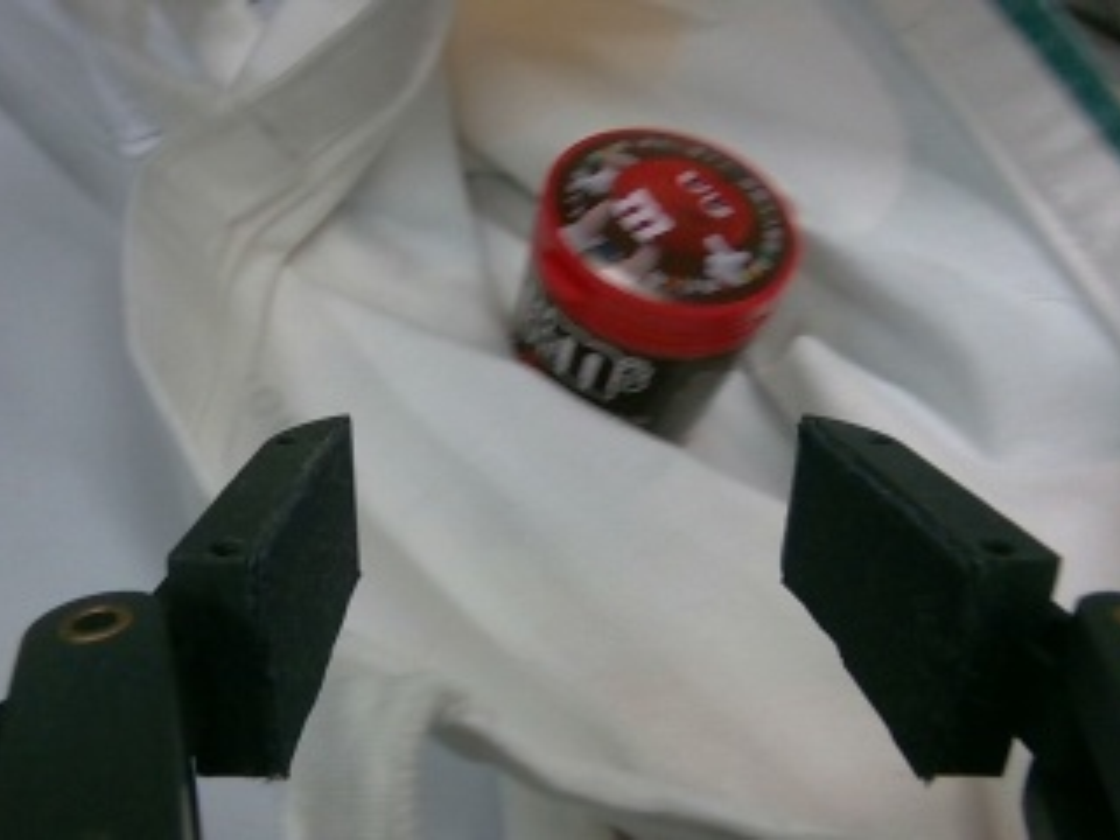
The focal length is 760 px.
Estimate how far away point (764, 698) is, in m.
0.16
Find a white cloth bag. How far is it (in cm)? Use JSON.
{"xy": [586, 638], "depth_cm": 16.6}
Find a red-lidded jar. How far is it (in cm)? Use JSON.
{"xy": [663, 236], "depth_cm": 17.5}
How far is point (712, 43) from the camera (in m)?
0.26
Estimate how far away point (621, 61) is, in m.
0.27
